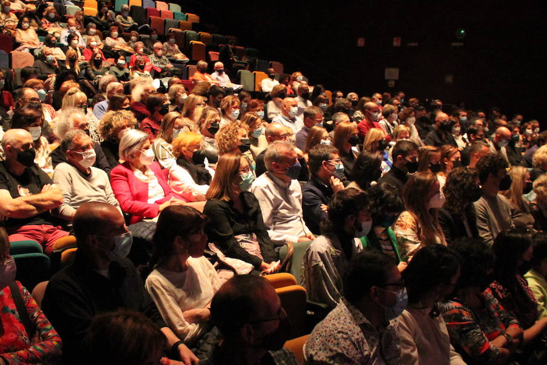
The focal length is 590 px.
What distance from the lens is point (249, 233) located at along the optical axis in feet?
11.5

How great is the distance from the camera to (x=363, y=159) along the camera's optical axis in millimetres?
4589

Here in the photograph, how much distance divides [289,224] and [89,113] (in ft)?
9.73

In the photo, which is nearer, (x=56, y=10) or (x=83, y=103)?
(x=83, y=103)

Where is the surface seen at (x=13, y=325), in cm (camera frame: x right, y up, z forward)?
(-86, -47, 189)

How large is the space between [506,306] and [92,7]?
1120 cm

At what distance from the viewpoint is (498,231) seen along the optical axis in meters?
4.44

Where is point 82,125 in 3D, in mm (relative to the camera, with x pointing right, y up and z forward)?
(-1371, 408, 4198)

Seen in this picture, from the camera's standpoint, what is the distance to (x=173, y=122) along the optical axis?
4794 millimetres

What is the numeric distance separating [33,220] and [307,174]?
284 cm

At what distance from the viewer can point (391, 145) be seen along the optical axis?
305 inches

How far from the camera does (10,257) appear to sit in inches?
73.9

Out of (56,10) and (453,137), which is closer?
(453,137)

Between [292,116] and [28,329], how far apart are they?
5977mm

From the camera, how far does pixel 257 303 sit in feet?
5.63

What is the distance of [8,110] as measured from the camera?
20.2 feet

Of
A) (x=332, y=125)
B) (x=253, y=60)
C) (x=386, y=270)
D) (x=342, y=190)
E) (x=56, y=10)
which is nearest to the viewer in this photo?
(x=386, y=270)

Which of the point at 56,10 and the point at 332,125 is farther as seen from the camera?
the point at 56,10

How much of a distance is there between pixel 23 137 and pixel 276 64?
34.1 ft

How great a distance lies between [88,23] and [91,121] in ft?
19.0

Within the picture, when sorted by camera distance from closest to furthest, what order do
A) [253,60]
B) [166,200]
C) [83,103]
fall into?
[166,200] < [83,103] < [253,60]

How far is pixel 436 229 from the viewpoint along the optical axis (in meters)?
3.85

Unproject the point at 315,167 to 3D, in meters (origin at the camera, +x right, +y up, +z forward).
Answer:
(0.29, 0.11, 4.18)
